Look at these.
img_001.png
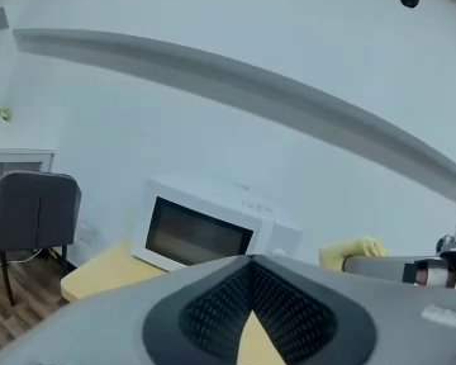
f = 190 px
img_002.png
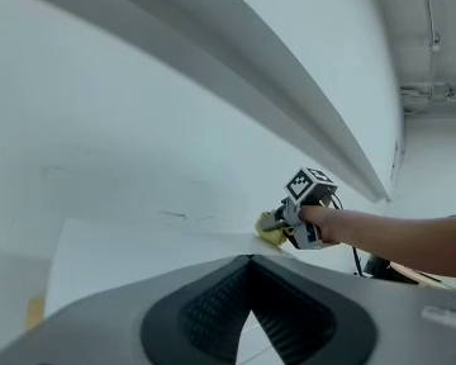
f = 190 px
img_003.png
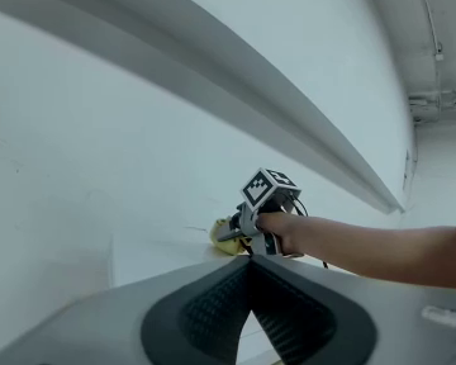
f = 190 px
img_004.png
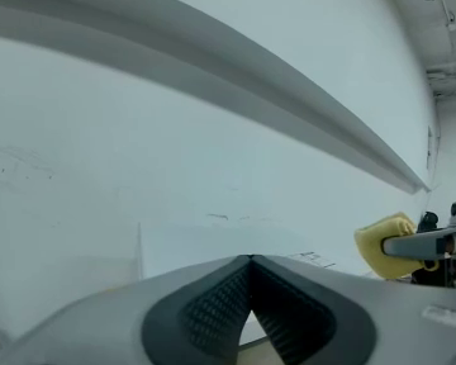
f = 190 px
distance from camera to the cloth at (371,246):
0.21 metres
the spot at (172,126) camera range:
0.53 metres
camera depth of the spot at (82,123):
0.43 metres
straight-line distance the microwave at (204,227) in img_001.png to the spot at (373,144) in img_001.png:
0.92 metres
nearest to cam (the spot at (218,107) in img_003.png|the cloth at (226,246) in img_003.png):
the cloth at (226,246) in img_003.png
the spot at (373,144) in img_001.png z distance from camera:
0.82 metres
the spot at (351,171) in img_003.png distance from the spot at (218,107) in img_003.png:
1.10 metres
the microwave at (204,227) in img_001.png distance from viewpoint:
0.50 metres
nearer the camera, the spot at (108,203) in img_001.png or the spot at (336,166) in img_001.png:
the spot at (336,166) in img_001.png
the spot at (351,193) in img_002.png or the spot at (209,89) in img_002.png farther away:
the spot at (351,193) in img_002.png
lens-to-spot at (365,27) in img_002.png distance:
0.76 metres
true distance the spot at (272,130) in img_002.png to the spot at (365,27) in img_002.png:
0.97 metres
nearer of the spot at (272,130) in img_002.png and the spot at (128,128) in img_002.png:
the spot at (128,128) in img_002.png
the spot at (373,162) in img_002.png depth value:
1.14 metres
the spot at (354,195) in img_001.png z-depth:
0.85 metres
